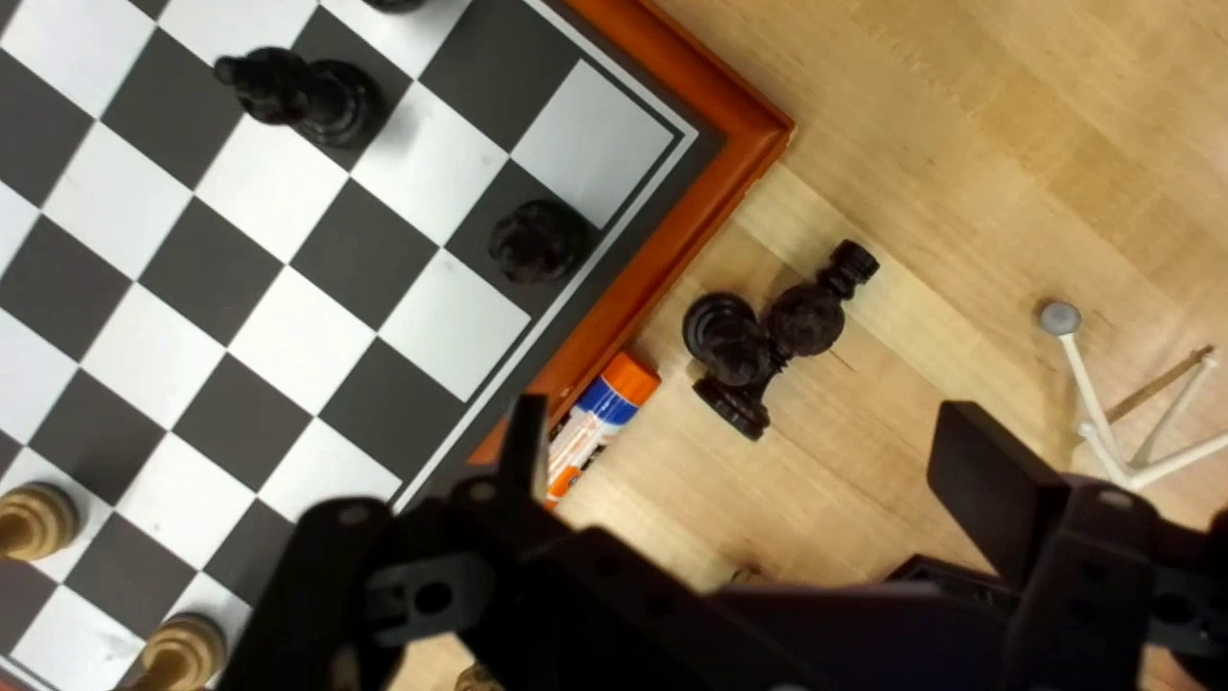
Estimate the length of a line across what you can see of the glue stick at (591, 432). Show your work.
Physical span ≈ 1.9 cm
Edges: (568, 412), (606, 445)
Span in pixels = sqrt((606 - 568)^2 + (445 - 412)^2) = 50 px
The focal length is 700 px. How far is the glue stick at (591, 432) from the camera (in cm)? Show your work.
Distance from the camera = focal length * physical span / span in pixels = 700 * 1.9 / 50 = 26.6 cm
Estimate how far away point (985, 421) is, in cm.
14.4
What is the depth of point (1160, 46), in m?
0.247
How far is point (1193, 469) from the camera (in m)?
0.278
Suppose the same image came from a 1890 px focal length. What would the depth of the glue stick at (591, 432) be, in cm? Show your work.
Distance from the camera = focal length * physical span / span in pixels = 1890 * 1.9 / 50 = 71.8 cm
